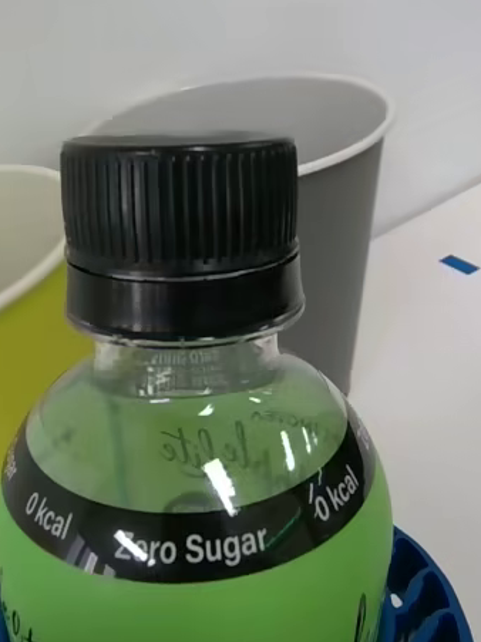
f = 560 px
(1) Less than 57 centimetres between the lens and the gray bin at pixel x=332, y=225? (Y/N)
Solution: Y
